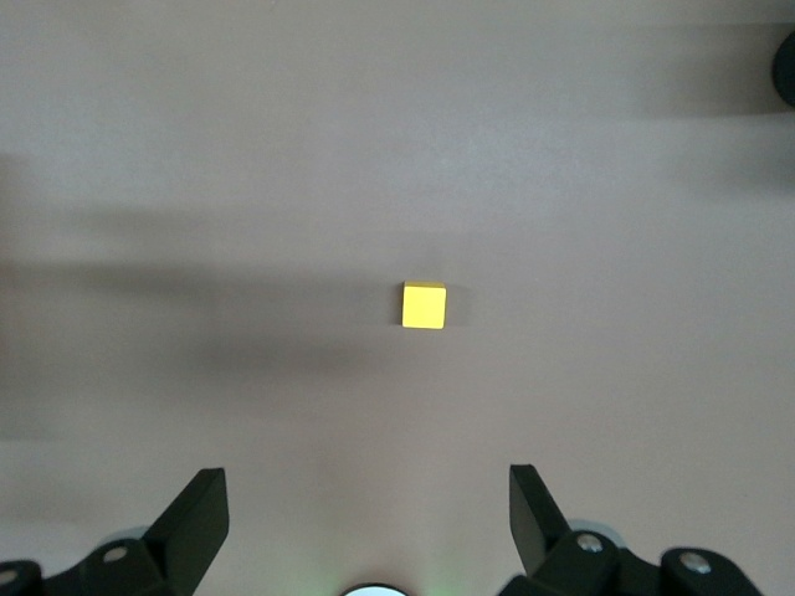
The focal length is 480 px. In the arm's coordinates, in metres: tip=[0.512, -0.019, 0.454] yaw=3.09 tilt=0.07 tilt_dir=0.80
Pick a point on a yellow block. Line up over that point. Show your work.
Yellow block: at (424, 298)
Going straight down, the gripper lands at: (405, 290)
Gap right in the picture ≈ 0.023 m
Gap up in the picture ≈ -0.010 m
Picture right, in the arm's axes = (cos(yaw), sin(yaw)) = (cos(3.09), sin(3.09)) = (-0.999, 0.052)
Picture up, in the arm's axes = (-sin(yaw), cos(yaw)) = (-0.052, -0.999)
Move = gap right × picture right + gap up × picture up = 0.023 × (-0.999, 0.052) + (-0.010) × (-0.052, -0.999) = (-0.022, 0.011) m
Target = tip + move = (0.512, -0.019) + (-0.022, 0.011) = (0.490, -0.008) m
Length of the move = √((-0.022)² + 0.011²) = 0.025 m
Lined up before the move (within 0.02 m)? 0.025 ≥ 0.02, so no
